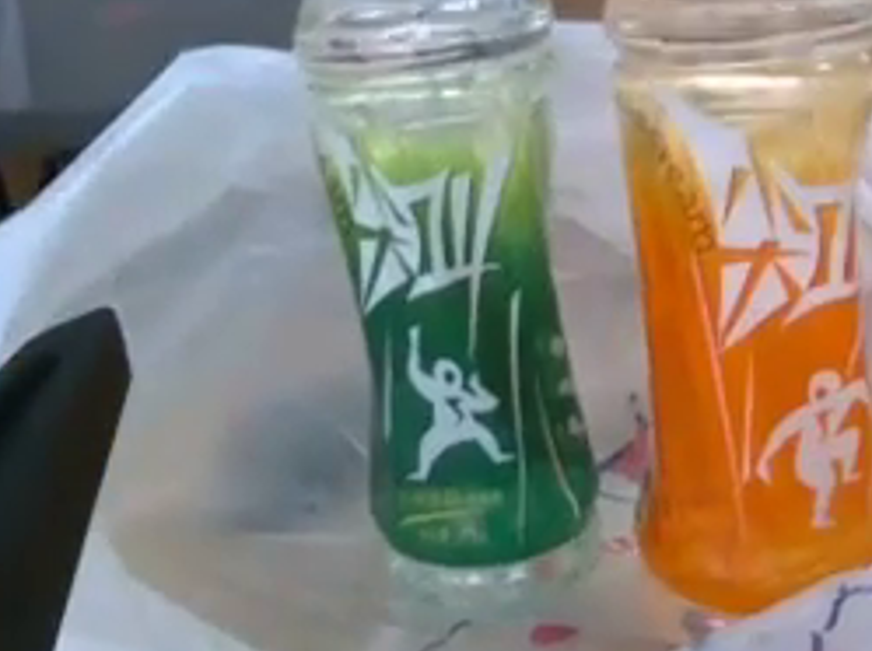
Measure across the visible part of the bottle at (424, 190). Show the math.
Actual size ≈ 5.7 cm
Endpoints: (331, 199), (547, 179)
Apparent size = √((547 − 331)² + (199 − 179)²) = 217 px
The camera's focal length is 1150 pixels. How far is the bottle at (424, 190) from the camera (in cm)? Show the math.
Distance from the camera = focal length × actual size / apparent size = 1150 × 5.7 / 217 = 30.2 cm
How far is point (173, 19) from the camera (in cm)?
54.2
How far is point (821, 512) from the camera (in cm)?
28.5
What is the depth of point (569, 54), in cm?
38.7
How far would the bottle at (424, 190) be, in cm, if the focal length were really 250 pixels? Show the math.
Distance from the camera = focal length × actual size / apparent size = 250 × 5.7 / 217 = 6.6 cm
